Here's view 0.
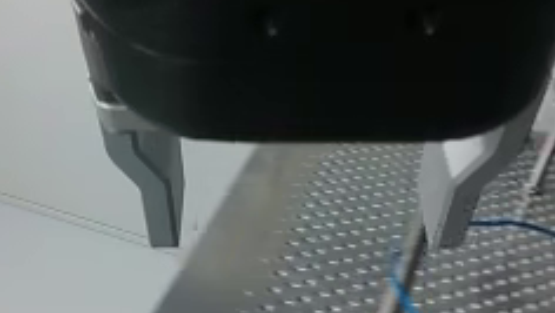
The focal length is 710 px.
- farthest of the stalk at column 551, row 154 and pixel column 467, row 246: the stalk at column 551, row 154
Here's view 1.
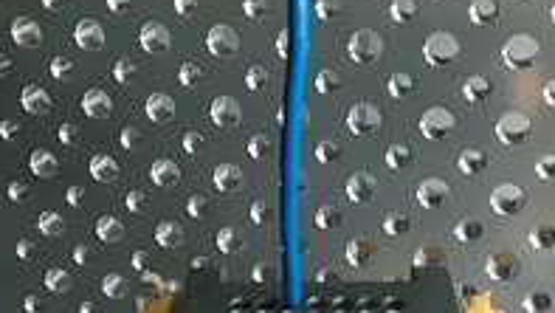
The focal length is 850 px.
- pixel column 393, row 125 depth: 231 mm
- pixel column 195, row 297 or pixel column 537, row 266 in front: pixel column 195, row 297
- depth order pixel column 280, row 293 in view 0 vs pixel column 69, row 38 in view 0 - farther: pixel column 69, row 38 in view 0
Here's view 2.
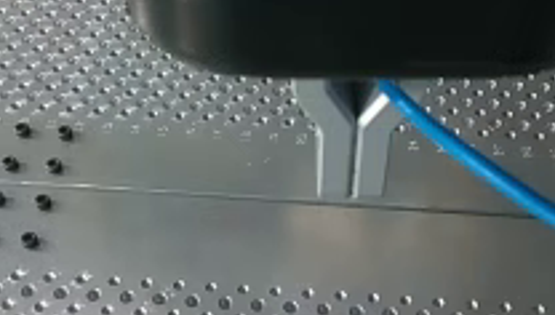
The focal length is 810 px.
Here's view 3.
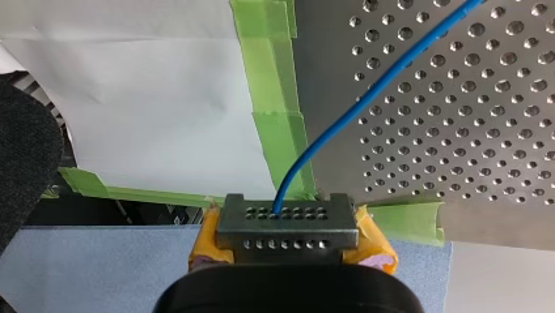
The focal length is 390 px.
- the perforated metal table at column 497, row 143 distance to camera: 286 mm
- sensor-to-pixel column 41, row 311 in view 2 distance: 494 mm
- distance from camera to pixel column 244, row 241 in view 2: 523 mm
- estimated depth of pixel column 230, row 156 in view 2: 566 mm
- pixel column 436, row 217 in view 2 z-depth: 535 mm
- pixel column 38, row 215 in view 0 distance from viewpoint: 1620 mm
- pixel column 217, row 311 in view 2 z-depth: 491 mm
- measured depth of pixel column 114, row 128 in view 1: 254 mm
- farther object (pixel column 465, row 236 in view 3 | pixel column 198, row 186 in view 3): pixel column 198, row 186 in view 3
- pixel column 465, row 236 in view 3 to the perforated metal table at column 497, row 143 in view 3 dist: 121 mm
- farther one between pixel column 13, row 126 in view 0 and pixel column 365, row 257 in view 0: pixel column 13, row 126 in view 0
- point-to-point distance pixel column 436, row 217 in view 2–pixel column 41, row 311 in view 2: 256 mm
